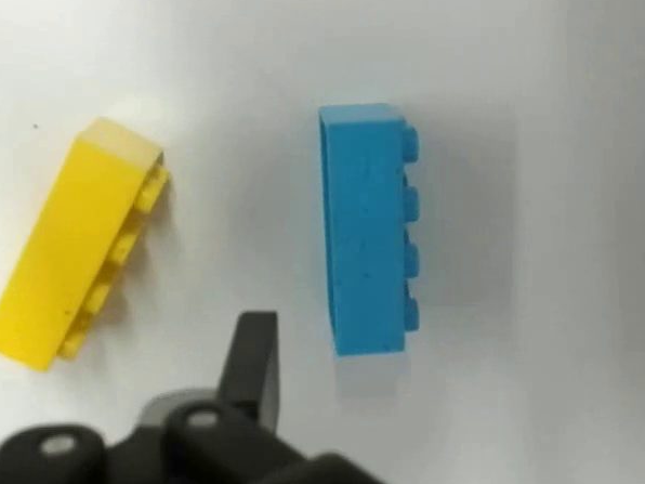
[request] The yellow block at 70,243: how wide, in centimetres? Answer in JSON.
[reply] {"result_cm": 2.5}
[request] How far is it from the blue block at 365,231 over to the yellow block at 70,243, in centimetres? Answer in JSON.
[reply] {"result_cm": 7.5}
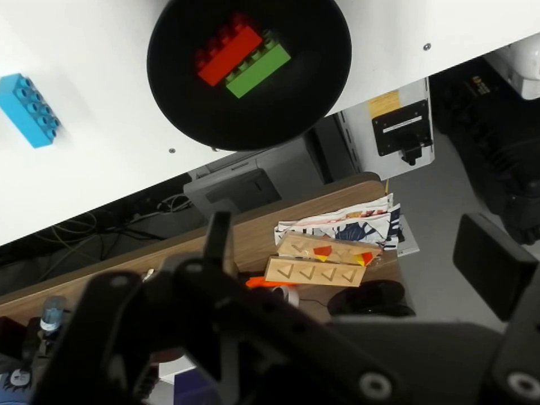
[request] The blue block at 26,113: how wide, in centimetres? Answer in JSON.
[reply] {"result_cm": 3.7}
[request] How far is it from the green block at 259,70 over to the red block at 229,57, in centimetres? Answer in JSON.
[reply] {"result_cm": 3.1}
